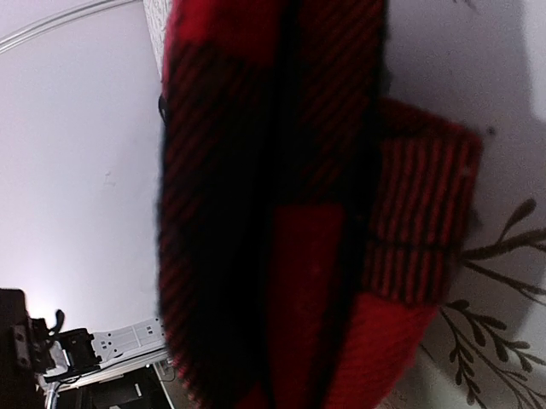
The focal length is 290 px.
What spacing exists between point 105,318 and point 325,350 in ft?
2.976

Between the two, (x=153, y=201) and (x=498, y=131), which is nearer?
(x=498, y=131)

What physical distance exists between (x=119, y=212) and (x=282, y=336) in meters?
0.748

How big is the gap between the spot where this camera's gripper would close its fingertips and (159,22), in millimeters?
446

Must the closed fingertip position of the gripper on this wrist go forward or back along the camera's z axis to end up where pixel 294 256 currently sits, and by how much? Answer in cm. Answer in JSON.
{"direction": "back", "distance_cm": 2.5}

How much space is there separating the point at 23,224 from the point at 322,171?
0.861 metres

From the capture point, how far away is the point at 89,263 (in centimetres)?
68.7

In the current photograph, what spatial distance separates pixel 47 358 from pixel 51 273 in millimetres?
527

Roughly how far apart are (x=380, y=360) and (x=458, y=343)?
2.2cm

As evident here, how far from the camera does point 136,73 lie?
0.624m

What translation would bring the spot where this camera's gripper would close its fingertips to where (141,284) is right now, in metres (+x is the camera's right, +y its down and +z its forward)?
(-0.389, 0.184, 0.672)

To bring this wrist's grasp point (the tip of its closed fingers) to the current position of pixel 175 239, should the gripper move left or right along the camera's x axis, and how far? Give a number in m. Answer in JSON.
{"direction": "left", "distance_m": 0.023}

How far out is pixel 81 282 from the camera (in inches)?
26.97

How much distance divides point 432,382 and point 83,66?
823 millimetres

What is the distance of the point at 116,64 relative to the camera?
0.598 meters

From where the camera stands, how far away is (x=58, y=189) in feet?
2.003

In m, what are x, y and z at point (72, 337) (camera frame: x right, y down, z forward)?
(-0.395, 0.265, 0.433)

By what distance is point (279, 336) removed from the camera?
0.242ft

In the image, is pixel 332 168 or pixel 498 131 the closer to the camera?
pixel 498 131

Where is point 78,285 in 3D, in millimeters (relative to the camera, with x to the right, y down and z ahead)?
(-562, 238, 683)

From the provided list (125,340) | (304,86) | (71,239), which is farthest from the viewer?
(71,239)

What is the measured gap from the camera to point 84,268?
0.684 m

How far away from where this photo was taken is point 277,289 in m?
0.072

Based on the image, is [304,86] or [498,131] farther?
[304,86]

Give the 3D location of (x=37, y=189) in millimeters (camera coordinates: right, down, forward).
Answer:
(-615, -35, 584)

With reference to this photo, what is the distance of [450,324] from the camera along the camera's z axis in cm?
6.3

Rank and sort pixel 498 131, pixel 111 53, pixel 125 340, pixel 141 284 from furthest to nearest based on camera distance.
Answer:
1. pixel 141 284
2. pixel 111 53
3. pixel 125 340
4. pixel 498 131
